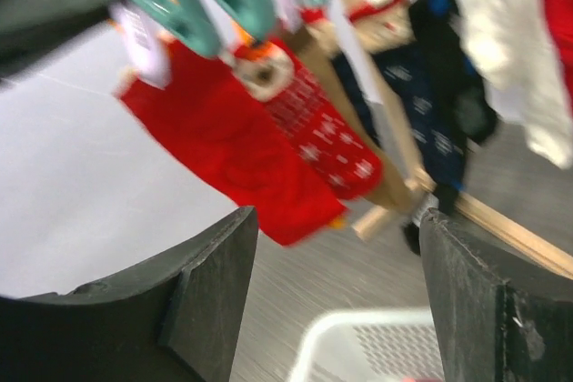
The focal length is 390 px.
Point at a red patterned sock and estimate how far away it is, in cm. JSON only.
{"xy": [210, 125], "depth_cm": 29.3}
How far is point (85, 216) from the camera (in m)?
0.59
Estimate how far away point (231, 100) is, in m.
0.30
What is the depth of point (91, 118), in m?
0.57
